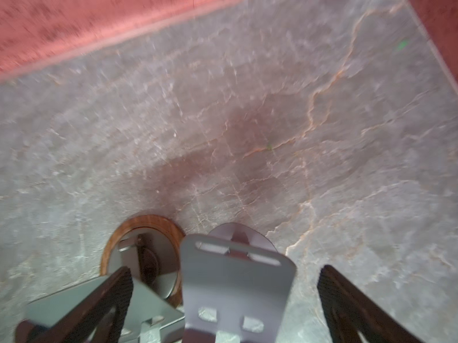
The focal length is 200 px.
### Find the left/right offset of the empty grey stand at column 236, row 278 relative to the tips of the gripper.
Should be 0.3 inches right.

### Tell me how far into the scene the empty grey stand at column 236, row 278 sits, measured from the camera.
About 4.0 inches.

